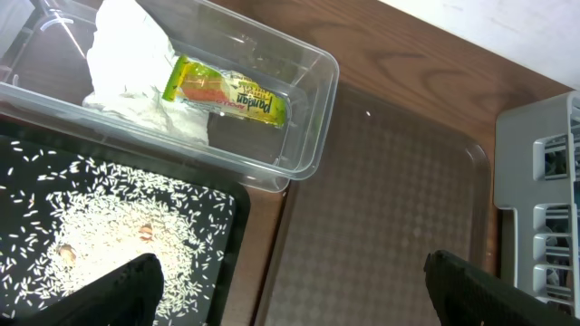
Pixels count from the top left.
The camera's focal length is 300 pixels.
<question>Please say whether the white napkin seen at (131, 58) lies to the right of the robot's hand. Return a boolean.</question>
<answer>false</answer>
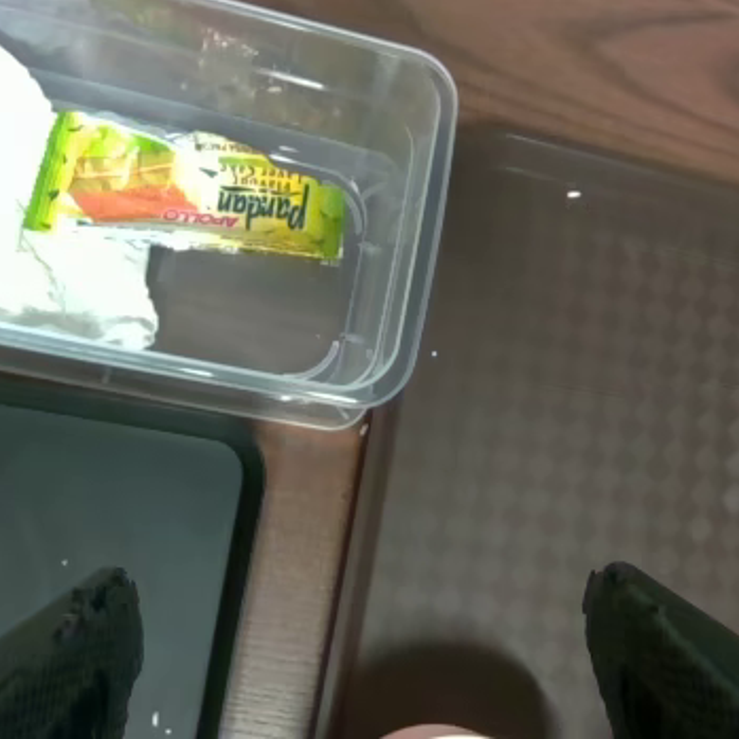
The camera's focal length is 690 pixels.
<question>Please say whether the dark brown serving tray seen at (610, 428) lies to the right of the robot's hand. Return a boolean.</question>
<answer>true</answer>
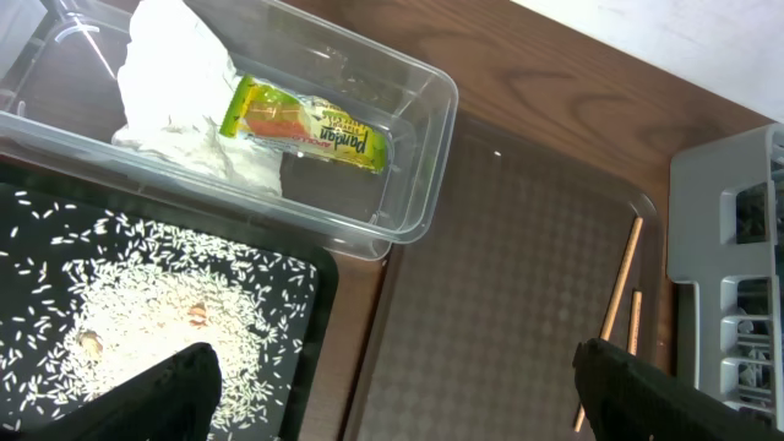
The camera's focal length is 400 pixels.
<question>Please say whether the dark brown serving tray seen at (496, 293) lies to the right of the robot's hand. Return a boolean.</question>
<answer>true</answer>
